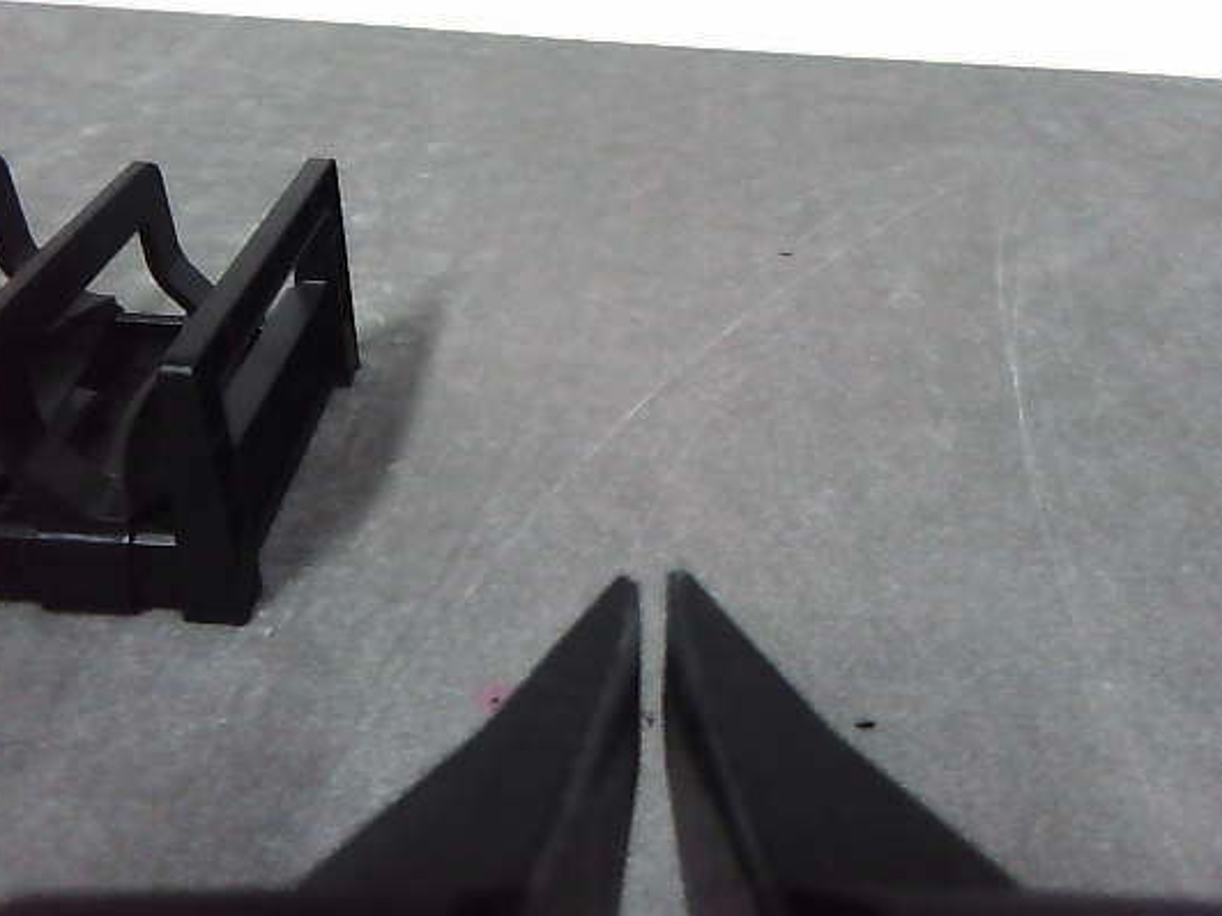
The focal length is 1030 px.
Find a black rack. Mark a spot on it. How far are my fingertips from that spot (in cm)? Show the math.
Where the fingertips would meet: pixel (657, 609), depth ~ 12.3 cm
Black rack: pixel (95, 454), depth ~ 27.7 cm
Forward = object depth - fingertip depth = 27.7 - 12.3 = 15.4 cm
Right of the fingertips ~ -14.8 cm
Down from the fingertips ~ -0.5 cm
Straight-line distance = sqrt(forward**2 + right**2 + down**2) = sqrt(15.4**2 + (-14.8)**2 + (-0.5)**2) = 21.4 cm
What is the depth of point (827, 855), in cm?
6.8
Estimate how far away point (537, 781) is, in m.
0.078
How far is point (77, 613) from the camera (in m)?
0.266
